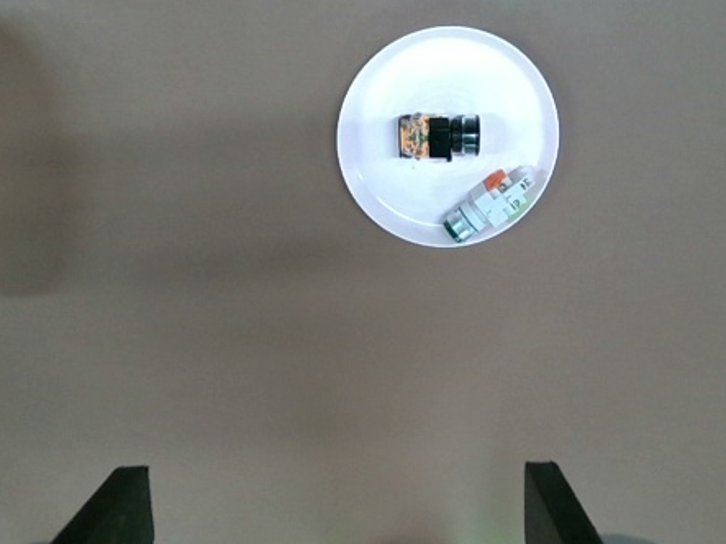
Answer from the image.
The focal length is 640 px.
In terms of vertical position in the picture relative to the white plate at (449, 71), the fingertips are further down.
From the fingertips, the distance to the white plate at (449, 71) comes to 416mm.
